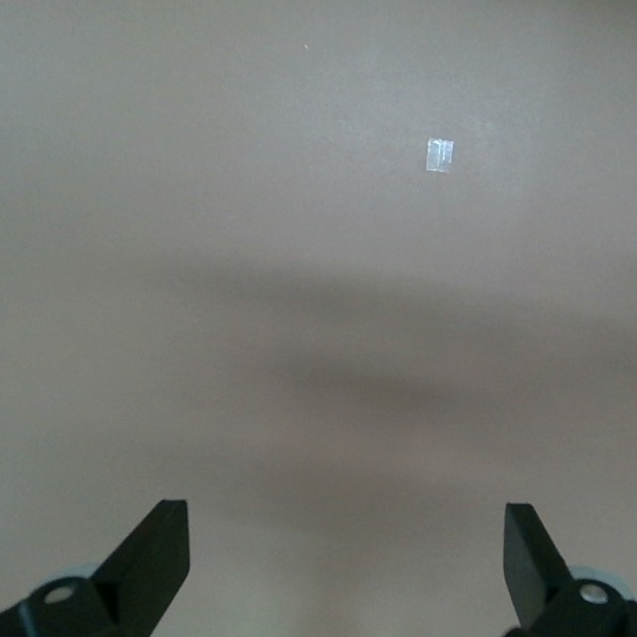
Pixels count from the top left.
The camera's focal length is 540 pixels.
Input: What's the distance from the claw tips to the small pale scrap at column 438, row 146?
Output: approx. 42.4 centimeters
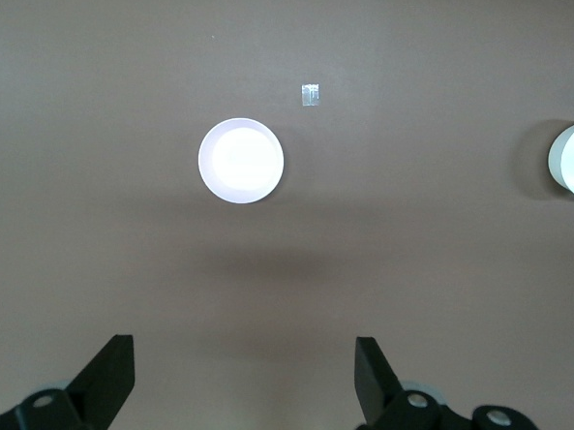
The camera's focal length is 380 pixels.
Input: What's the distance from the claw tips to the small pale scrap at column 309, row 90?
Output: approx. 44.5 centimeters
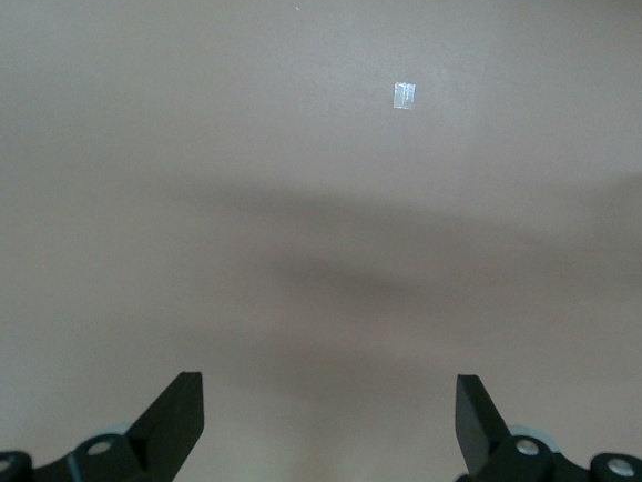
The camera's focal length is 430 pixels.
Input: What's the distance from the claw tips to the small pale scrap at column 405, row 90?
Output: approx. 42.4 centimeters
